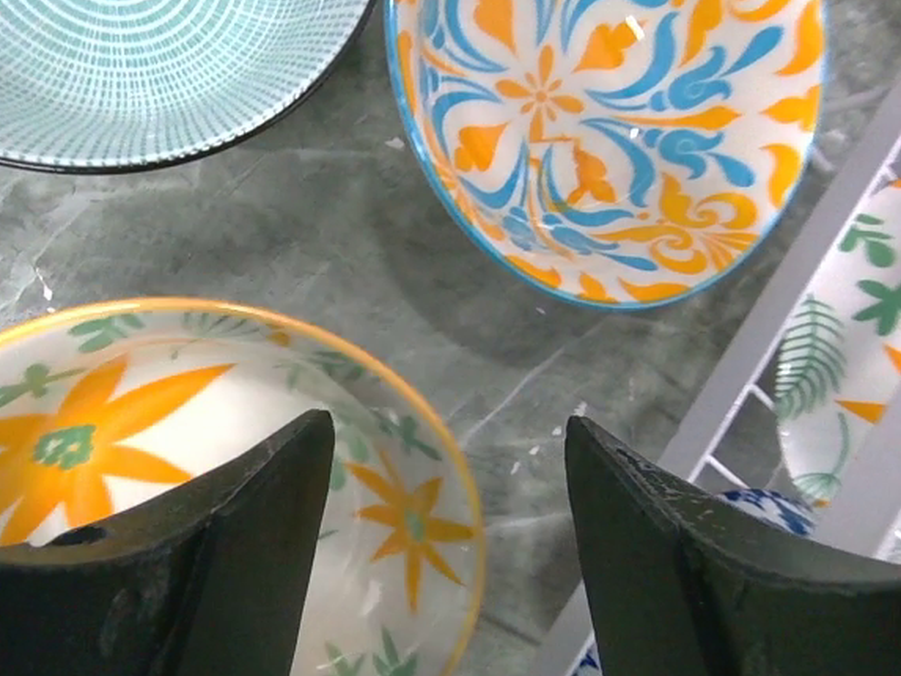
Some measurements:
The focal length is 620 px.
Q: Would a gripper nudging the teal bowl at (85, 71) straight to the image's closest side edge push it right or left?
A: left
Q: Pushing it away from the image centre, which direction does the floral bowl at (609, 126) go: left or right?
A: right
